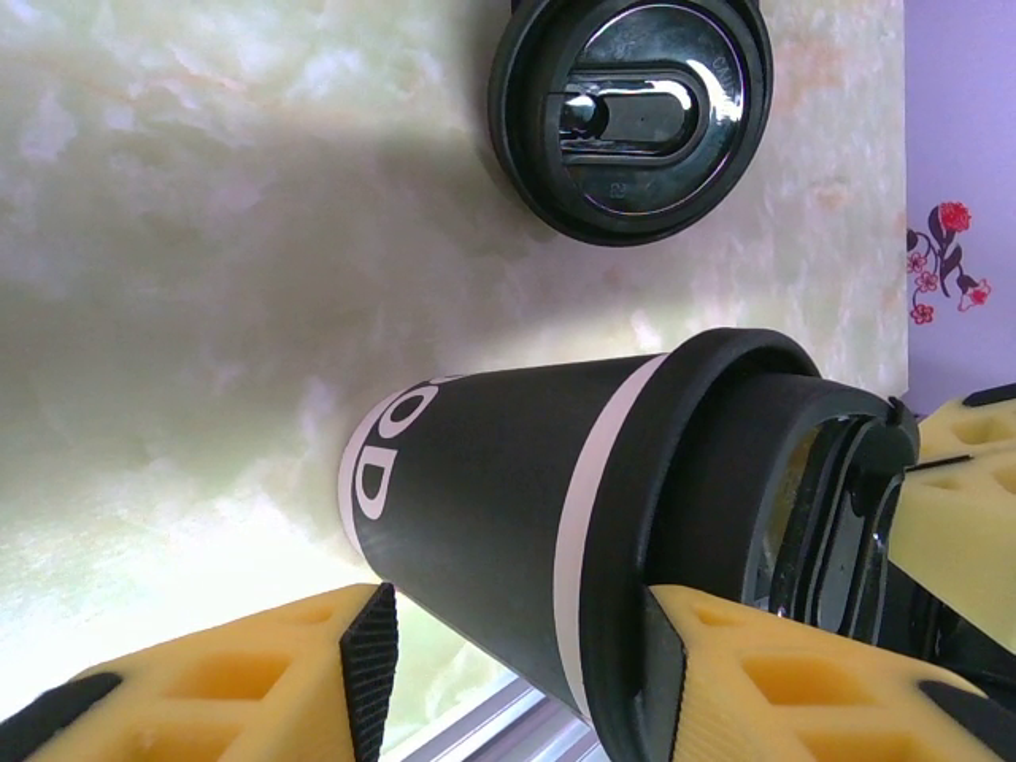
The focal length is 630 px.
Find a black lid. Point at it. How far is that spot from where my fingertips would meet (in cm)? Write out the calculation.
Where the fingertips would meet: pixel (515, 575), depth ≈ 9.5 cm
Black lid: pixel (629, 107), depth ≈ 18.2 cm
Ahead = object depth − fingertip depth = 18.2 − 9.5 = 8.7 cm
Right of the fingertips ≈ 3.4 cm
Down from the fingertips ≈ -11.0 cm
Total distance = √(ahead² + right² + down²) = √(8.7² + 3.4² + (-11.0)²) = 14.4 cm
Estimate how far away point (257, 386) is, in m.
0.161
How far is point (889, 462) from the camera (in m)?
0.127
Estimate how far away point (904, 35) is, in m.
0.527
